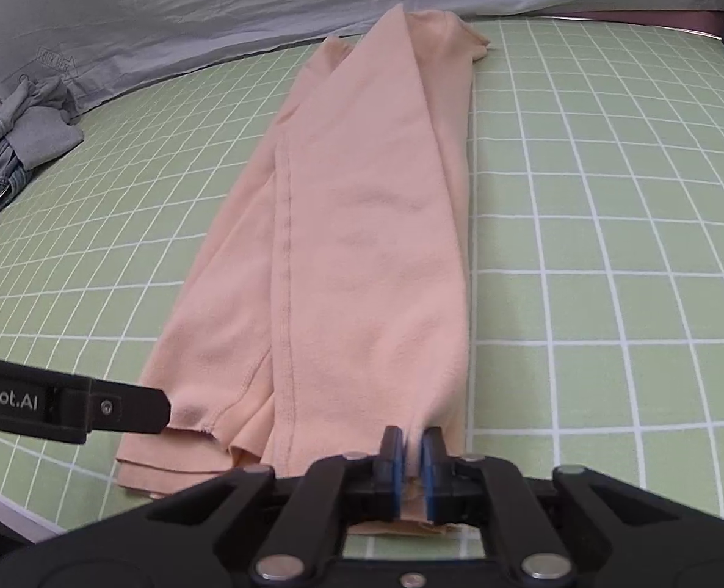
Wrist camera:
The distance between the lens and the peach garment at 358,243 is 22.3 cm.
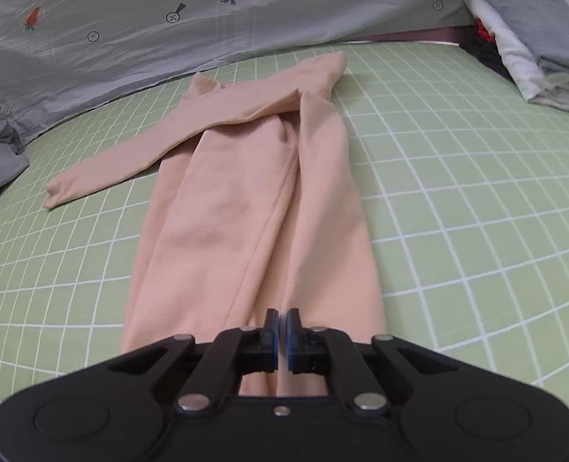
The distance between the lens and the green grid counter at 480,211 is 22.9 cm.
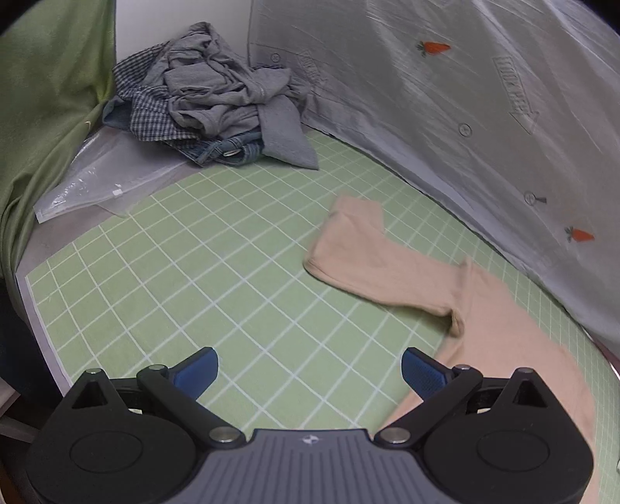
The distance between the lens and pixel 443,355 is 32.3 cm.
